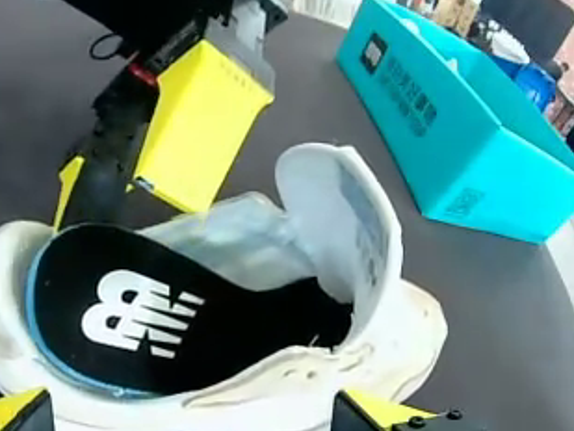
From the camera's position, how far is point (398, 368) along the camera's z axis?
0.208 meters

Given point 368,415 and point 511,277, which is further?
point 511,277

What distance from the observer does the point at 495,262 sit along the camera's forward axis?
0.445 meters

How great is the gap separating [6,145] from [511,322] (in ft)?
1.785

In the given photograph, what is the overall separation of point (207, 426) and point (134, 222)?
17.9 centimetres

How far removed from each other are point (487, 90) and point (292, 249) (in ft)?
2.276

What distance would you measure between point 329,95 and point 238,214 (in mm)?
413

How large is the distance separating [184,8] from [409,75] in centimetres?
39.7

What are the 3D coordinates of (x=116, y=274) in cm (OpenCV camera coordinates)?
(-6.3, 2.1, 13.4)

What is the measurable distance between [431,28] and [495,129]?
38.8cm

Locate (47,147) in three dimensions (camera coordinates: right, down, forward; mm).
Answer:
(-199, -63, 284)

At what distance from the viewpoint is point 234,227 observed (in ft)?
0.561

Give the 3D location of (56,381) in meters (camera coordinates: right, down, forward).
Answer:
(-0.077, 0.057, 0.108)

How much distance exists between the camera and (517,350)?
1.194 ft

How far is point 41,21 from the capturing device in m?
0.426

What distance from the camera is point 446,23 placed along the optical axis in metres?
4.713

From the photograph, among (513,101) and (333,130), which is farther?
(513,101)

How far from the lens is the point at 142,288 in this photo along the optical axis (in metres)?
0.140

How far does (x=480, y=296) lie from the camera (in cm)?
38.8

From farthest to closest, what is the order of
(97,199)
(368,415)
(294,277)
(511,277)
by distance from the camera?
(511,277), (294,277), (97,199), (368,415)

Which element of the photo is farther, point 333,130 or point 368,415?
point 333,130

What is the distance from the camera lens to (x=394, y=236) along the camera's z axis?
11.1 cm

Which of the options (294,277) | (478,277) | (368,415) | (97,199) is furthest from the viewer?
(478,277)
